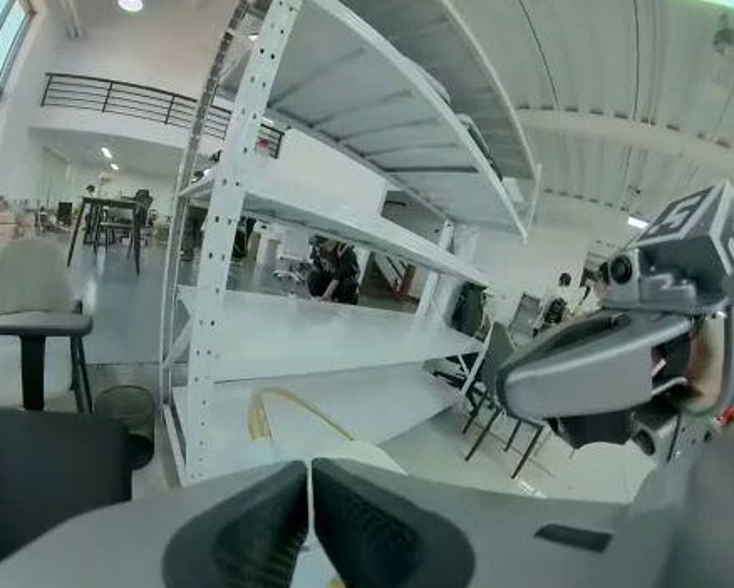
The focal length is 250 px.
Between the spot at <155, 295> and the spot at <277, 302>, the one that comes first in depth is the spot at <277, 302>.
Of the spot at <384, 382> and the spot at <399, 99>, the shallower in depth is the spot at <399, 99>.
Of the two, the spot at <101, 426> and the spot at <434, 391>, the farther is the spot at <434, 391>.
